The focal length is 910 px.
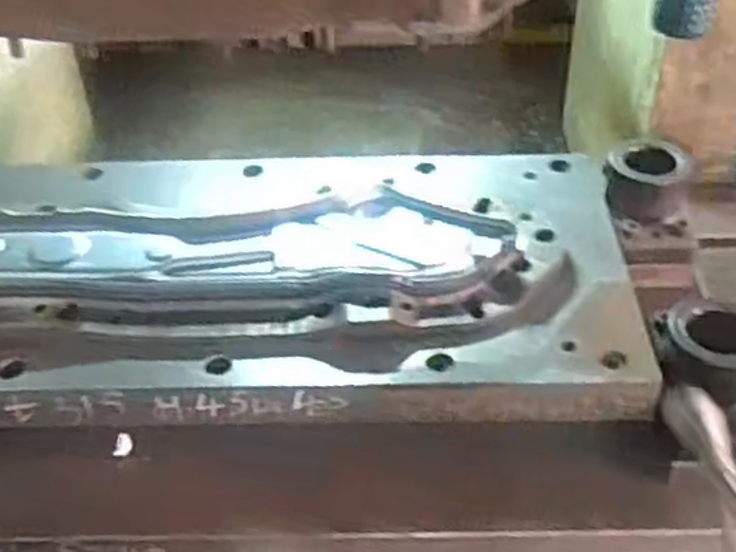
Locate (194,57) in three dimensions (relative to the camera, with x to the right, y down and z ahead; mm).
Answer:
(-333, -419, 1752)

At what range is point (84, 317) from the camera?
2.241 feet

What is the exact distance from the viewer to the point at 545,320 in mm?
681

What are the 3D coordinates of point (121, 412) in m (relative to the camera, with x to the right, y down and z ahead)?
(-0.177, 0.098, 0.655)

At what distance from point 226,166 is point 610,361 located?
1.332 ft

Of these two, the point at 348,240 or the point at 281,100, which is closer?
the point at 348,240

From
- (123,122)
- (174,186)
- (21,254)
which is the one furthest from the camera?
(123,122)

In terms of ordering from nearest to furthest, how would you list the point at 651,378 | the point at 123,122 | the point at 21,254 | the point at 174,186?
the point at 651,378, the point at 21,254, the point at 174,186, the point at 123,122

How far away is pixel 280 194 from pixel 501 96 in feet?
3.756

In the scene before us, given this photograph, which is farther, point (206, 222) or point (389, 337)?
point (206, 222)

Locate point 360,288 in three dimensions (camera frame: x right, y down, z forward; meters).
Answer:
(-0.006, 0.010, 0.699)

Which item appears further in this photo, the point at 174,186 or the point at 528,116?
the point at 528,116

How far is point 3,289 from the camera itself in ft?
2.316

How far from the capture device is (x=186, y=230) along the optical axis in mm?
743

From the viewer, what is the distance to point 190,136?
175.7 cm

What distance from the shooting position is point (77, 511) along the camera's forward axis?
2.276ft

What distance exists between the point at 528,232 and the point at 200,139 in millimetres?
1142

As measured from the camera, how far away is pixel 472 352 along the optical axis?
2.171 ft

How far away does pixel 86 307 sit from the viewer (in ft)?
2.258

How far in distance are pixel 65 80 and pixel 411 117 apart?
25.58 inches

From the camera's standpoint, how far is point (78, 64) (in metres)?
1.652

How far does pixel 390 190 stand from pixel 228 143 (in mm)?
1045

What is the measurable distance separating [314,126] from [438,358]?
1.205m
